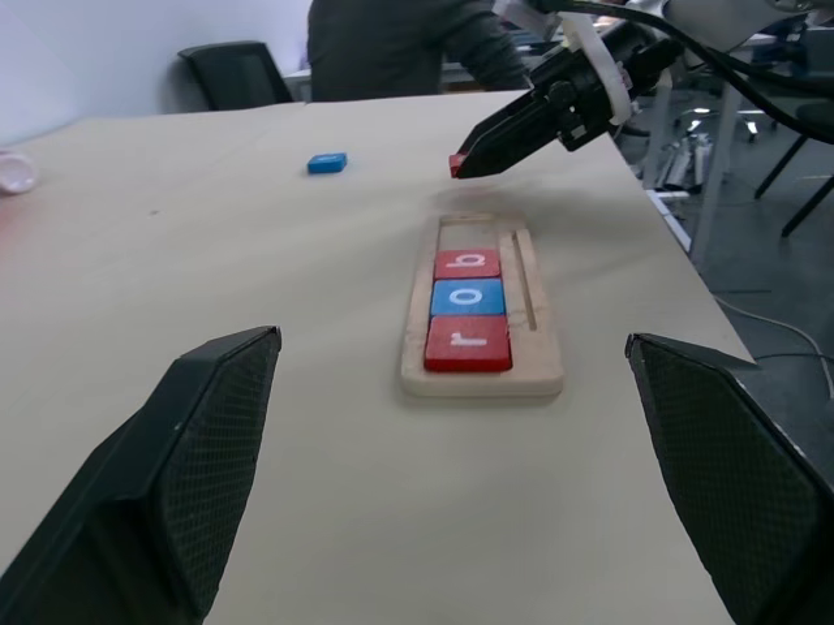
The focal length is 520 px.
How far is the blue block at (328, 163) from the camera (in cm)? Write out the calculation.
Real span: about 3.6 cm
Endpoints: (306, 165), (347, 162)
Apparent span = sqrt((347 - 306)^2 + (165 - 162)^2) = 41 px
Depth = focal length * real span / apparent span = 520 * 3.6 / 41 = 45.7 cm
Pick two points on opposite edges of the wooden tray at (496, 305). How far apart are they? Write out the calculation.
Real span: about 6.1 cm
Endpoints: (409, 305), (547, 305)
Apparent span = 547 - 409 = 138 px
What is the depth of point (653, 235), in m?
0.28
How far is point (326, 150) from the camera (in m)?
0.50
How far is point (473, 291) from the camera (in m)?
0.23
